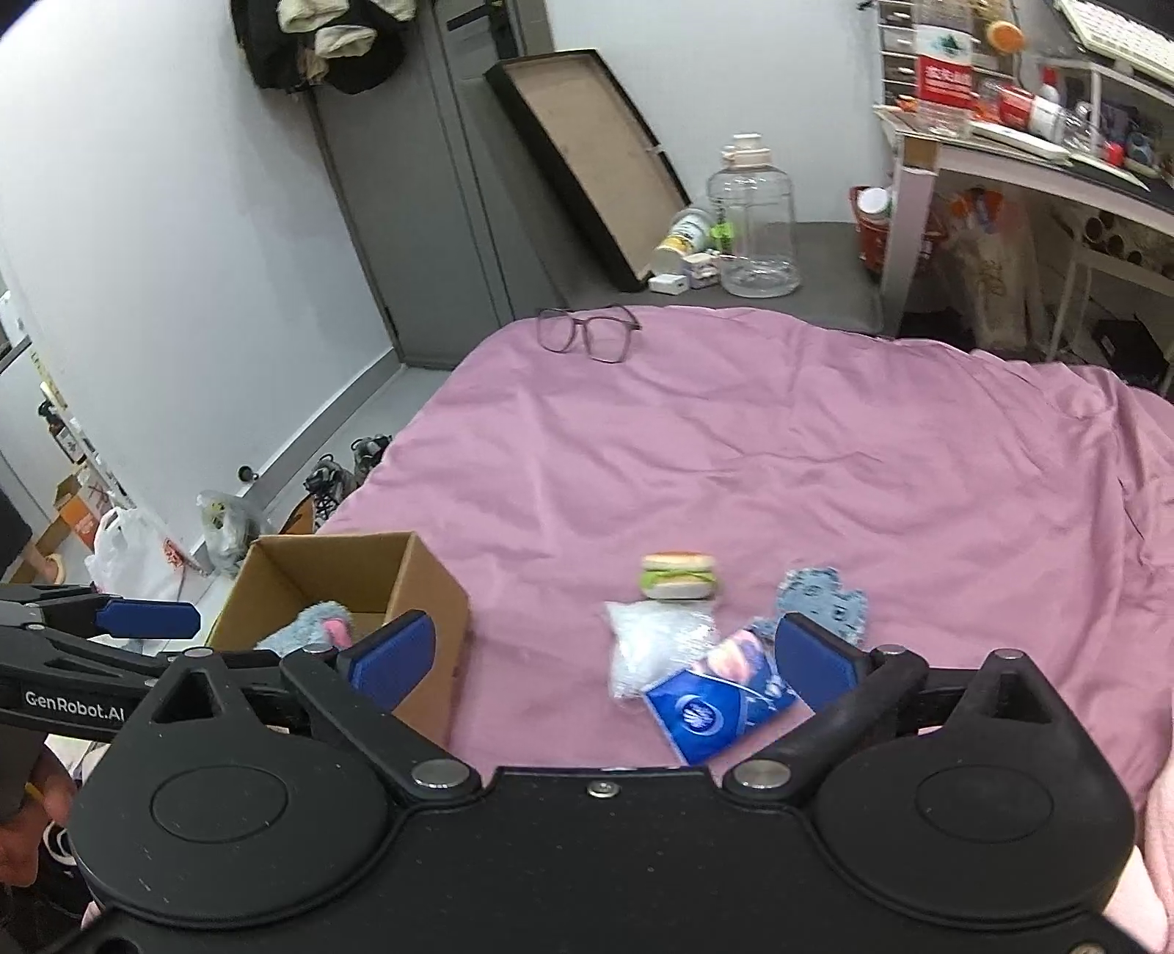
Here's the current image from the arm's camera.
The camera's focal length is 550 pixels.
Looking at this image, is the toy hamburger too wide for a gripper whose fingers open to 1 centimetre? Answer in JSON.
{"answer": true}
For a robot that picked up the toy hamburger, which way would it carry it to reach the cardboard box at pixel 381,574, left or right in the frame? Answer in JSON.
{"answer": "left"}
The pink cloth at pixel 992,501 doesn't move. Which direction in the frame, up or down, does the blue tissue pack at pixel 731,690 have to travel to reach it? Answer in JSON.
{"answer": "up"}
hey, in this photo is the blue tissue pack on the left or right side of the cardboard box at pixel 381,574? Answer in JSON.
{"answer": "right"}
In this wrist photo, which way must the pink cloth at pixel 992,501 be shifted sideways to sit at the horizontal centre? Answer in JSON.
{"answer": "left"}
